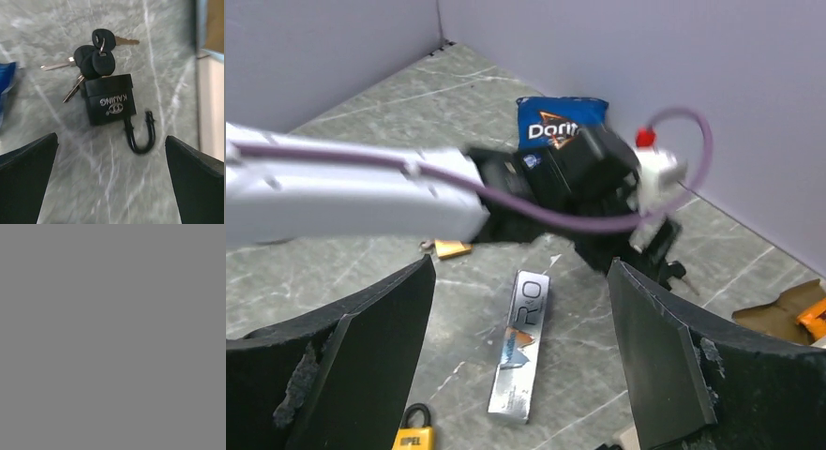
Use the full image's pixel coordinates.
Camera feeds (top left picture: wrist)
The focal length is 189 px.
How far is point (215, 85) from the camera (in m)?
0.26
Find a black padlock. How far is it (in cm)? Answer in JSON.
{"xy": [110, 102], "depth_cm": 19.6}
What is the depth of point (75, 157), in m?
0.21
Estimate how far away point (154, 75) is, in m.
0.25
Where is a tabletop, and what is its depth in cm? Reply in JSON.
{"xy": [157, 57], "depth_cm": 25.5}
